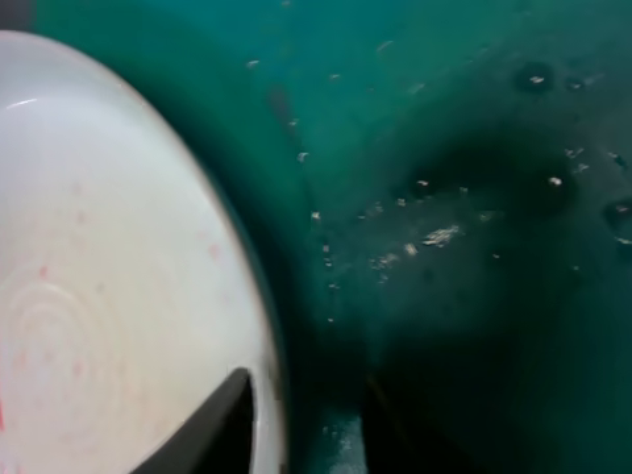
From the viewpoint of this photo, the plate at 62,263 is 0.120 m away.
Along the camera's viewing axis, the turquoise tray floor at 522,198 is 0.083 m out.
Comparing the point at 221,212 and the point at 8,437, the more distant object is the point at 8,437.
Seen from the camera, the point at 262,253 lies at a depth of 0.103 m.
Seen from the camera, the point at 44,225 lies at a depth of 0.122 m.
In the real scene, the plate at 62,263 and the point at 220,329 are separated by 0.055 m, point to point.
